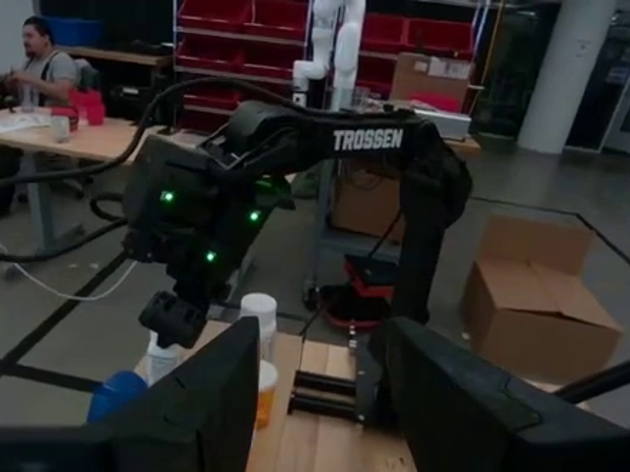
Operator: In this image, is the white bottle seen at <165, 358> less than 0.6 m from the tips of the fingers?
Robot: yes
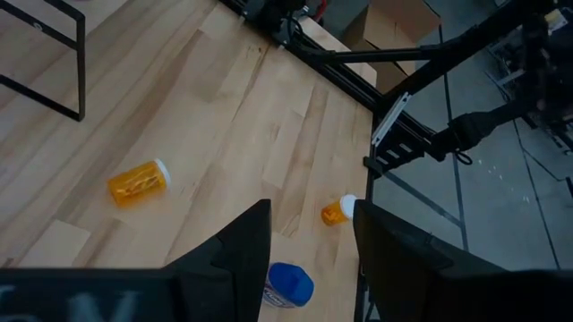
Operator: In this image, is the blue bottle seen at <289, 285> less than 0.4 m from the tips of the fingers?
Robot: yes
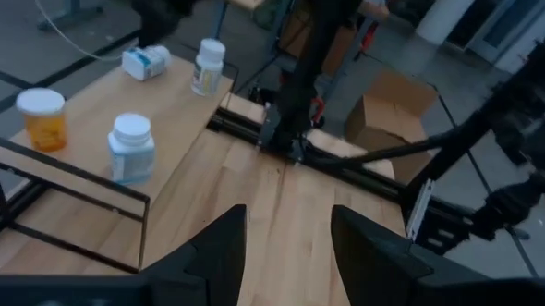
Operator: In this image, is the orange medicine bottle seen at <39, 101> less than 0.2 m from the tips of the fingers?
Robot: no
